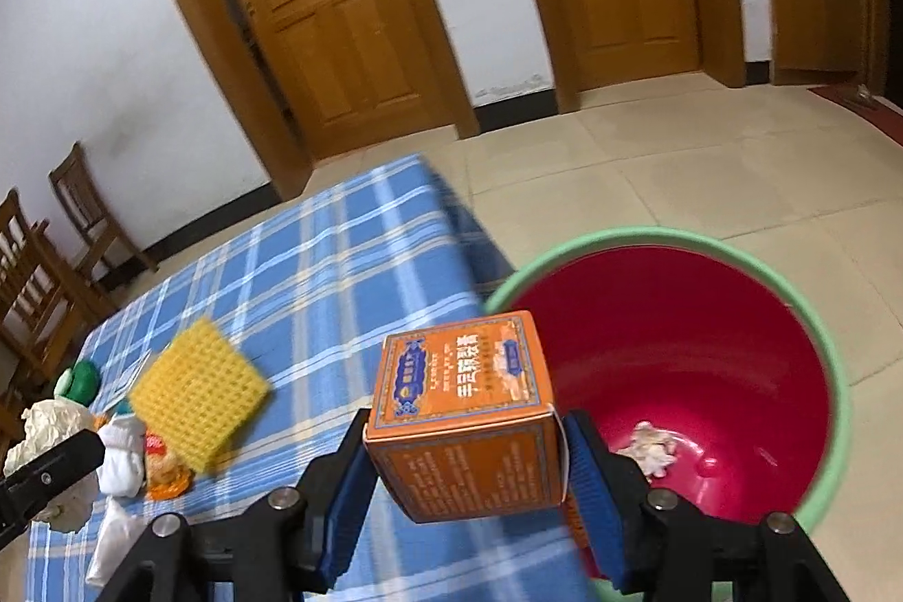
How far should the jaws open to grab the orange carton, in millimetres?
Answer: About 47 mm.
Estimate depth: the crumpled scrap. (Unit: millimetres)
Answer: Its depth is about 389 mm.
